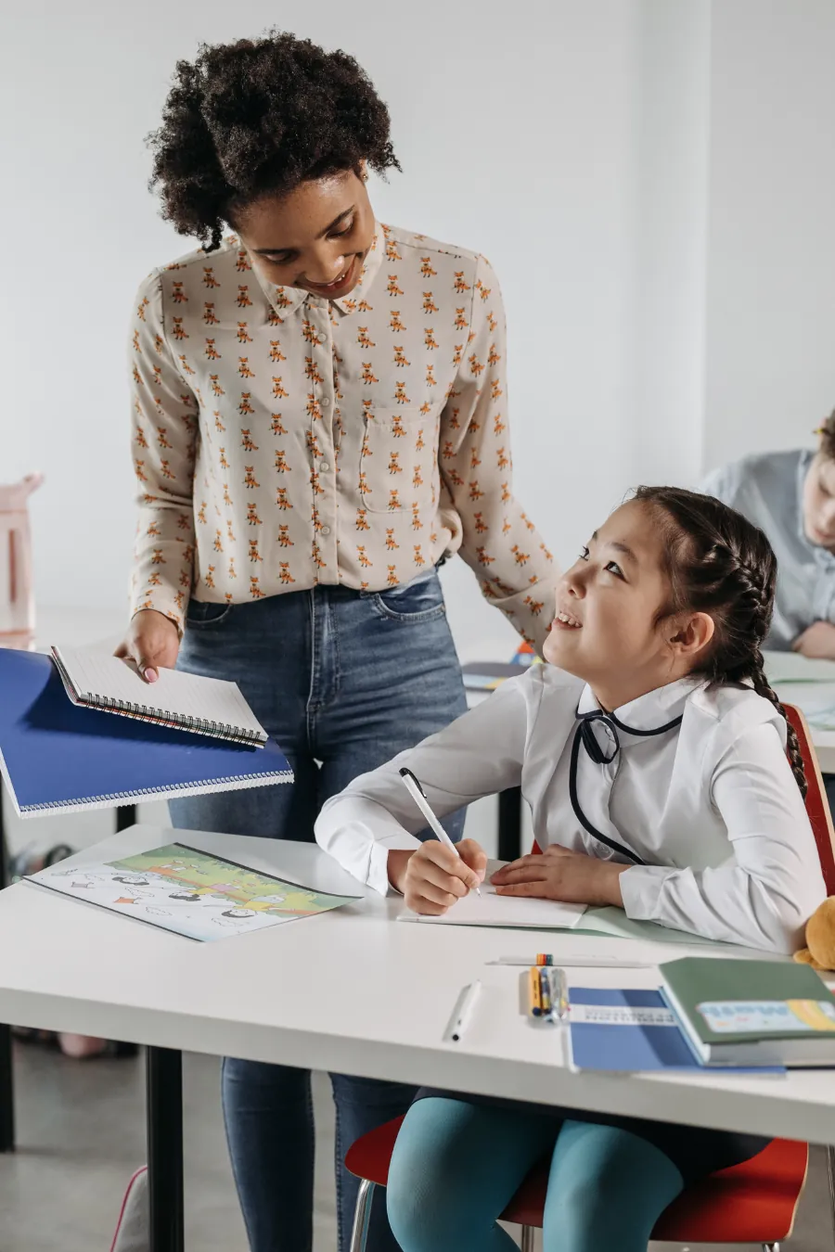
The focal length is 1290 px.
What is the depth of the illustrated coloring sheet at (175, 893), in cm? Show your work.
Opposite edges: (32, 878), (360, 897)
Physical span parallel to the image plane ≈ 33.3 cm
Apparent span = √((360 − 32)² + (897 − 878)²) = 329 px
Depth = focal length × physical span / apparent span = 1290 × 33.3 / 329 = 130.6 cm
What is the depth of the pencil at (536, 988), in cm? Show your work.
Opposite edges: (534, 966), (535, 1016)
Physical span parallel to the image plane ≈ 4.2 cm
Apparent span = √((535 − 534)² + (1016 − 966)²) = 50 px
Depth = focal length × physical span / apparent span = 1290 × 4.2 / 50 = 108.4 cm
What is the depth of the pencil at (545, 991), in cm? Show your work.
Opposite edges: (545, 966), (547, 1016)
Physical span parallel to the image plane ≈ 4.1 cm
Apparent span = √((547 − 545)² + (1016 − 966)²) = 50 px
Depth = focal length × physical span / apparent span = 1290 × 4.1 / 50 = 105.8 cm
